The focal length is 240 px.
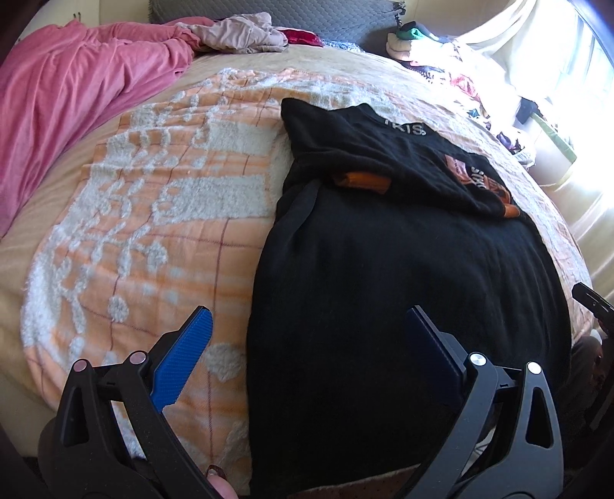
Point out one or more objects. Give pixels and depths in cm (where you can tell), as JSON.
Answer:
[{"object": "pink duvet", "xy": [77, 96]}, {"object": "beige garment", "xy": [238, 34]}, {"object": "black sweatshirt", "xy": [383, 276], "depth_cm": 15.3}]

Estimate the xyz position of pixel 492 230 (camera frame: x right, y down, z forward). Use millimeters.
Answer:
(227, -18, 222)

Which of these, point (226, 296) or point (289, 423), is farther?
point (226, 296)

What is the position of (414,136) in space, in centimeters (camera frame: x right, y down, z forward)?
(17.9, -17.9, 33.3)

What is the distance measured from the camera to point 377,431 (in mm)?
110

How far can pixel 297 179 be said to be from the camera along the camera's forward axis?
0.207 m

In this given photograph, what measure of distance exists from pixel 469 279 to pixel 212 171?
0.870ft

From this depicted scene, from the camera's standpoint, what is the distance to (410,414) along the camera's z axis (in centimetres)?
11.6

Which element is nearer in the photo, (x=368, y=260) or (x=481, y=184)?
(x=368, y=260)

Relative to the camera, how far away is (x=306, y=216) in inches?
6.58

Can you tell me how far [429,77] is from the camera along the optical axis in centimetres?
116.8

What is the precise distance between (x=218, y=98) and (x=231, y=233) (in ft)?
0.916

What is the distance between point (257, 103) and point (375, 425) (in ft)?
1.408

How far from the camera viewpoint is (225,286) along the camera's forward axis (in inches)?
5.75

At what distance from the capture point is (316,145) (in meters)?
0.228

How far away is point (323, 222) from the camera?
0.547 feet

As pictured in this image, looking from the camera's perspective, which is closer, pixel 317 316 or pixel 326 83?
pixel 317 316

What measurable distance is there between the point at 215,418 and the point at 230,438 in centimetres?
1.7
